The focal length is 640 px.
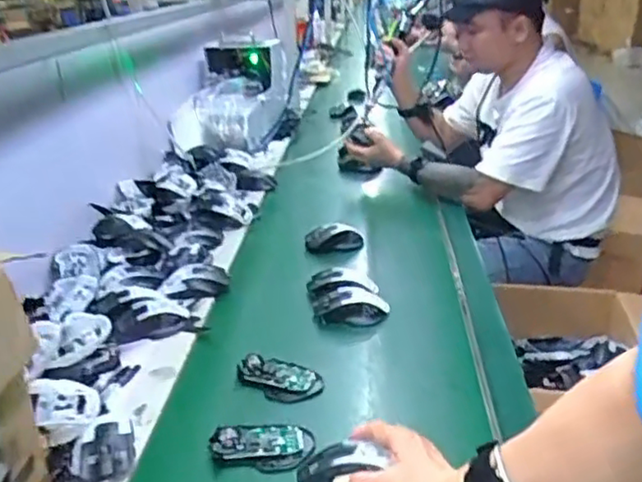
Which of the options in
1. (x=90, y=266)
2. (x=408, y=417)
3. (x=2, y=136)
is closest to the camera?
(x=408, y=417)

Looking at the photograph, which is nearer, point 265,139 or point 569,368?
point 569,368

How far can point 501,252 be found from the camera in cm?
149.0

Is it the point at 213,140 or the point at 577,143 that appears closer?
the point at 577,143

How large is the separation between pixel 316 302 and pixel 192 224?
0.37m

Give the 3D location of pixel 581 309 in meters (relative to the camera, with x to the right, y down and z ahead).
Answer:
(0.524, 0.138, 1.285)

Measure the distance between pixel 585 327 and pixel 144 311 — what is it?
854 mm

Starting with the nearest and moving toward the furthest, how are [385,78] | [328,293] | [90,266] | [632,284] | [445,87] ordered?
[328,293] → [90,266] → [385,78] → [632,284] → [445,87]

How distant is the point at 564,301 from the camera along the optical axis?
1.30 m

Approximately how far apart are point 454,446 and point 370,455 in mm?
250

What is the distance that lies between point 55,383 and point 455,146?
1.29m

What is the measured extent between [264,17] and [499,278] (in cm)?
181.0

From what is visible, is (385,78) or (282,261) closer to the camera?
(282,261)

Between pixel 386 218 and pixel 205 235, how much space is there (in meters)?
0.40

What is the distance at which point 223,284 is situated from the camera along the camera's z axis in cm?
108.2

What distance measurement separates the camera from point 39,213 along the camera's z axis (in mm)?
1529

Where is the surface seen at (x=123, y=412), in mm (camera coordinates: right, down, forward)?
(-240, 209, 789)

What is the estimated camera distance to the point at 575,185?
1438 millimetres

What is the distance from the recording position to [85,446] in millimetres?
701

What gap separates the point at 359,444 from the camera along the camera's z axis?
0.62 meters

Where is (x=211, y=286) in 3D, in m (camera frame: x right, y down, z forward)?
(-0.181, 0.076, 1.071)

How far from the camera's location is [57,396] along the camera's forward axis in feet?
2.40

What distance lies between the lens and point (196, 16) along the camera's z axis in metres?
2.01
